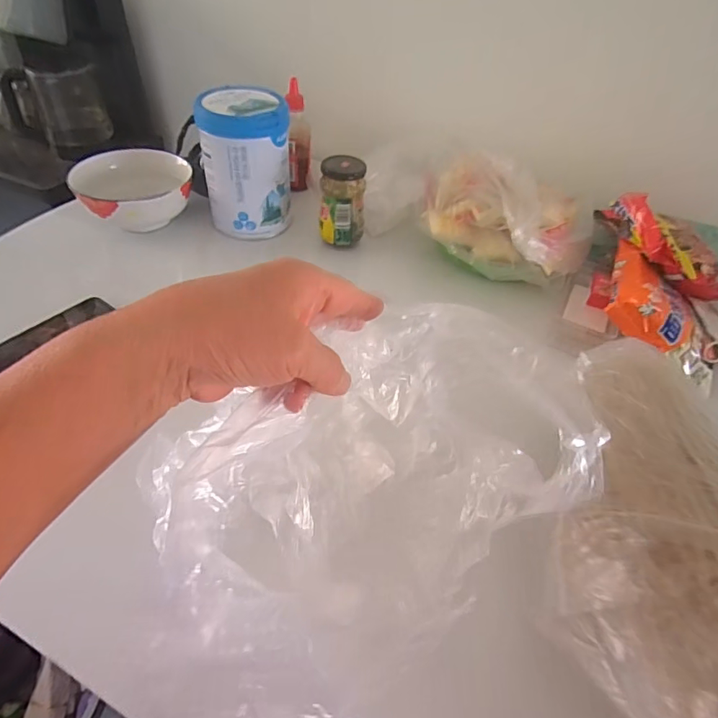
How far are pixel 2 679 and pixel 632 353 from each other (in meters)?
1.077

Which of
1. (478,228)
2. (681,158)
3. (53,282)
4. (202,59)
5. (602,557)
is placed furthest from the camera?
(202,59)

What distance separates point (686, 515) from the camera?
1.005 feet

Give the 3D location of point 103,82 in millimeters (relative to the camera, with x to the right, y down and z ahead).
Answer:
(-543, -587, 1000)

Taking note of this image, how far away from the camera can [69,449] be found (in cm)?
19.8

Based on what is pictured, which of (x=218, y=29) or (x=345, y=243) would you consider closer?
(x=345, y=243)

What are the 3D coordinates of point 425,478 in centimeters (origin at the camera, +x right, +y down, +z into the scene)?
(5.9, 10.7, 42.0)

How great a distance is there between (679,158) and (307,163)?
2.309 feet

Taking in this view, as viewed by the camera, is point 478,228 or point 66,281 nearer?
point 478,228

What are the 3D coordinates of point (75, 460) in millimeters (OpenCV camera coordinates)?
(-122, 44, 203)

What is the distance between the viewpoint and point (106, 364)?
7.46 inches

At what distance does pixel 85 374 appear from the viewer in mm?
188

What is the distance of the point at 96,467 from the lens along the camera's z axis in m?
0.214

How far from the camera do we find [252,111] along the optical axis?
635mm

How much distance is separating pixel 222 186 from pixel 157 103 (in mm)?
559

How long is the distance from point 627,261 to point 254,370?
59.0 centimetres

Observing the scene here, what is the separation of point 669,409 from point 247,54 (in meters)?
1.052

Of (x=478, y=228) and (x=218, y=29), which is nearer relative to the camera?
(x=478, y=228)

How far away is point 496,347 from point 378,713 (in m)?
0.302

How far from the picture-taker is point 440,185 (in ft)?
2.224

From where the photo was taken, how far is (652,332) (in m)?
0.551

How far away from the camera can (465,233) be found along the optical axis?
655 mm

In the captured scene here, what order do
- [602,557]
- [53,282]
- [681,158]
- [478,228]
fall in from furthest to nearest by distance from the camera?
[681,158]
[53,282]
[478,228]
[602,557]
